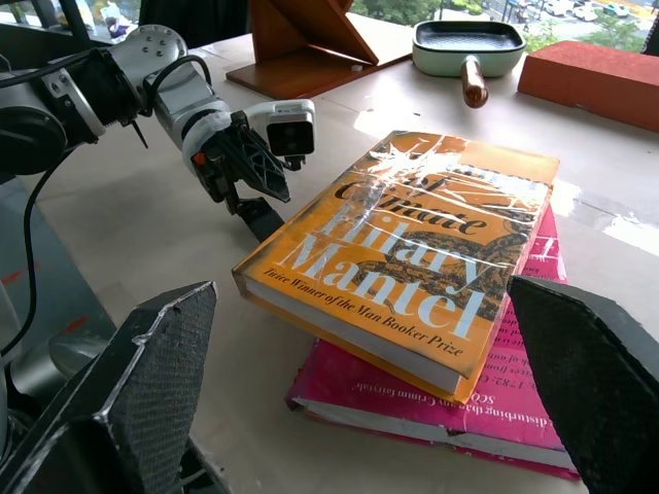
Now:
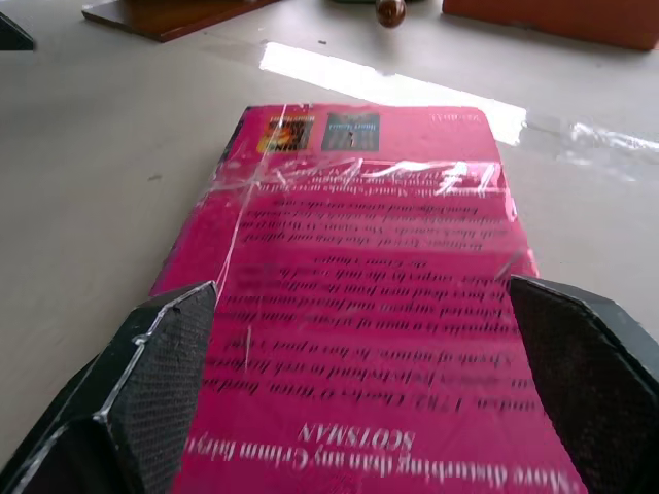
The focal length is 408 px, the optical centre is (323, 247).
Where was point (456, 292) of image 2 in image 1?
hidden
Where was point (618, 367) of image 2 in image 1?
on the gripper
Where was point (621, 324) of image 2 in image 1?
on the gripper
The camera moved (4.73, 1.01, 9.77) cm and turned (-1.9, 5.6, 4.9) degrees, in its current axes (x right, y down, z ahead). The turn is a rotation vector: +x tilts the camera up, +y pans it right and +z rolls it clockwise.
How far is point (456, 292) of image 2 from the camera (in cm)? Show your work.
Match in image 1: hidden, so can't triangulate
Estimated depth ~ 13.6 cm
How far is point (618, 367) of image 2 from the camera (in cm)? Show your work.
Match in image 1: it moves with the camera, so can't triangulate
Estimated depth ~ 6.3 cm
